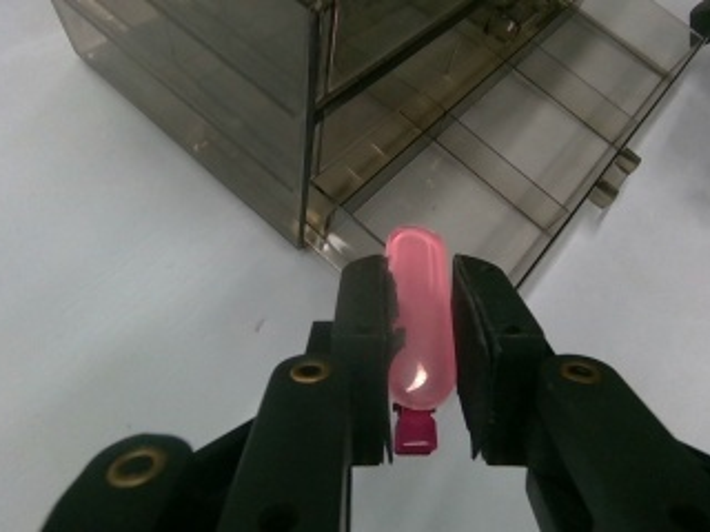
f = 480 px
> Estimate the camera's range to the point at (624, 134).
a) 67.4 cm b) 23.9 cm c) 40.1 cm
b
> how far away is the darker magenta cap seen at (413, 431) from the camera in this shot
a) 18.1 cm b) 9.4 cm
b
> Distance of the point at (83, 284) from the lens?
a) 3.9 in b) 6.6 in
b
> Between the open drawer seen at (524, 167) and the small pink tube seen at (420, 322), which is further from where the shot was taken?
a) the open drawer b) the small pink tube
a
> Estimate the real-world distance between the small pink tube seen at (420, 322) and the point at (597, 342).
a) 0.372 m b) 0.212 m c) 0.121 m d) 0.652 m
c
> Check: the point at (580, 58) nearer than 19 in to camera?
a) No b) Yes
b
